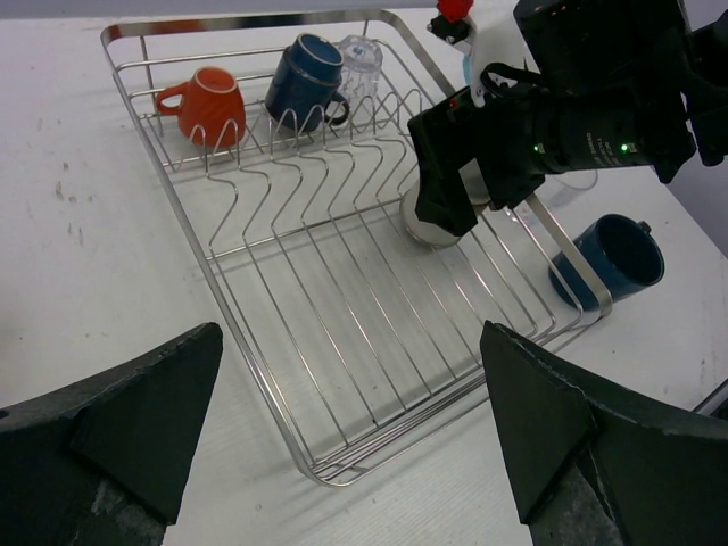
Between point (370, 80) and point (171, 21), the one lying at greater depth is point (370, 80).
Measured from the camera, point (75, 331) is 34.6 cm away.
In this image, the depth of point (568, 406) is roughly 9.1 cm.
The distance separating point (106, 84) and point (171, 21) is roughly 13.1 cm.
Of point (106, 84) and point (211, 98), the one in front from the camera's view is point (211, 98).
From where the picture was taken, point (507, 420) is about 12.7 cm away.
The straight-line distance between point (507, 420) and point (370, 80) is 43.4 cm.
